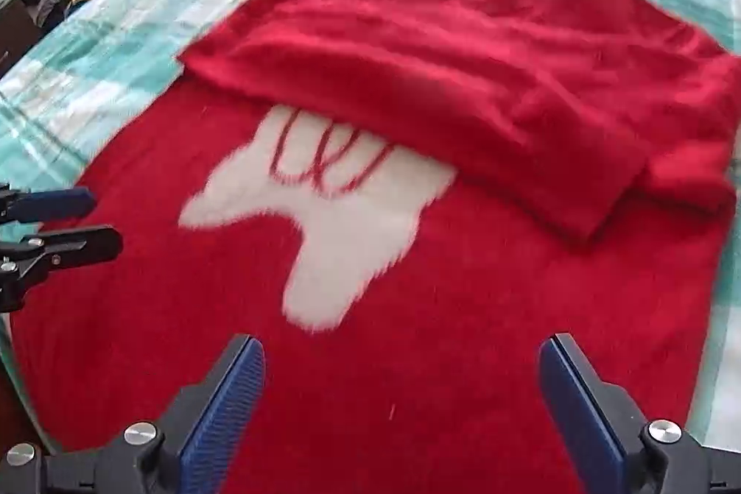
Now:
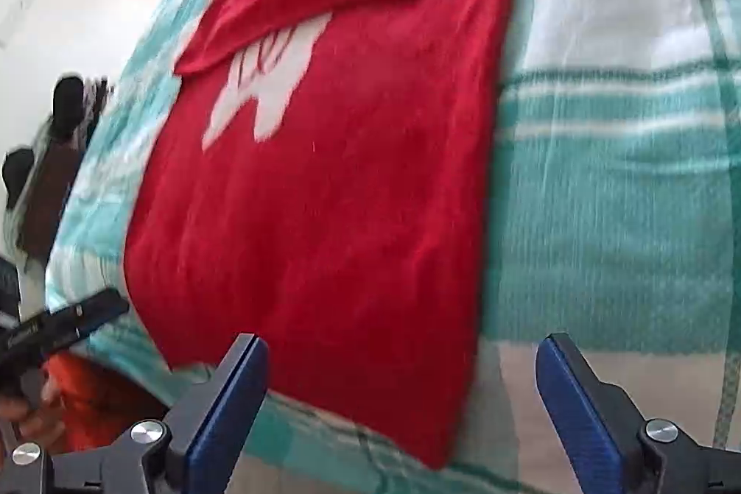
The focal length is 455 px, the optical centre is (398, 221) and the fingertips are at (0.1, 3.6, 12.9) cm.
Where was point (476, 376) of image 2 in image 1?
out of view
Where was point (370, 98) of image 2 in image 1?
[502, 383]
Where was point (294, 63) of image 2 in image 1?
[381, 221]
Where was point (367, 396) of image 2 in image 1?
out of view
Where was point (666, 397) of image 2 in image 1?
out of view
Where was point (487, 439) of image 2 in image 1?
out of view
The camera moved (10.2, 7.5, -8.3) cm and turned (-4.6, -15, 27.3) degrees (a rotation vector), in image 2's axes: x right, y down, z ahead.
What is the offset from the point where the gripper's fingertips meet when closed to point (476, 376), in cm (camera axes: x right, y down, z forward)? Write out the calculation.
Match in image 1: out of view, so can't triangulate
Estimated depth ≈ 15.7 cm
Right of the camera ≈ 2.8 cm
Down from the camera ≈ 5.6 cm
Offset = (right, down, depth) - fingertips = (2.8, 5.6, 15.7) - (0.1, 3.6, 12.9) = (2.7, 2.0, 2.8) cm
Between the fingers? no
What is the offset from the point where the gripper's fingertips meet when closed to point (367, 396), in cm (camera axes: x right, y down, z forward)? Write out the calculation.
Match in image 1: out of view, so can't triangulate
Estimated depth ≈ 18.9 cm
Right of the camera ≈ -1.4 cm
Down from the camera ≈ 7.7 cm
Offset = (right, down, depth) - fingertips = (-1.4, 7.7, 18.9) - (0.1, 3.6, 12.9) = (-1.5, 4.1, 6.0) cm
Between the fingers? no
